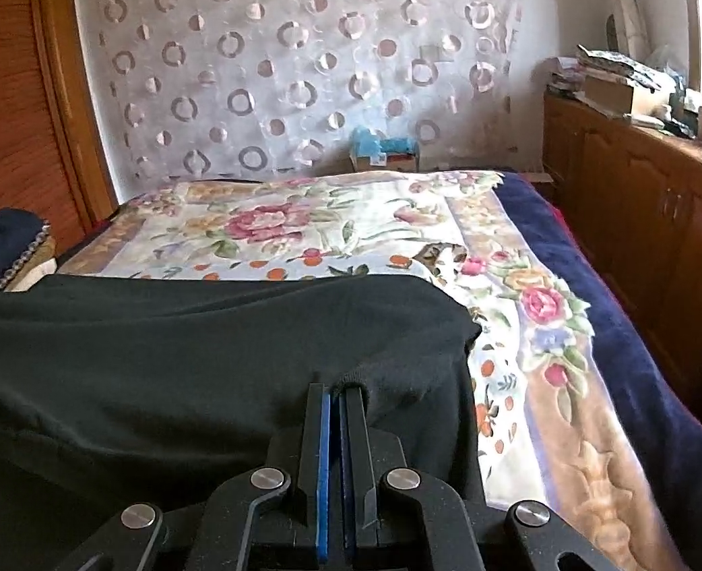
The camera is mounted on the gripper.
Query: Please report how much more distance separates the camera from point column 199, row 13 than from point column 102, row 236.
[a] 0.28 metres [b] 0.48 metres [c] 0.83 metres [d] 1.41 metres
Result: b
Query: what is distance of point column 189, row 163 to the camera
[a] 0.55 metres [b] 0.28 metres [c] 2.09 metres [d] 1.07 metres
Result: c
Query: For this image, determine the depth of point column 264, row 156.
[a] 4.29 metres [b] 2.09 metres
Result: b
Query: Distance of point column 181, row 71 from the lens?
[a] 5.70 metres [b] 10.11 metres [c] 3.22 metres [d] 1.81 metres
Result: d
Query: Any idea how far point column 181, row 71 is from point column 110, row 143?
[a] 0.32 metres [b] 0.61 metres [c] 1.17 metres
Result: b
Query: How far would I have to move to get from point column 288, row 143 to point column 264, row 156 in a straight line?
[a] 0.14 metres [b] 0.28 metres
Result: a
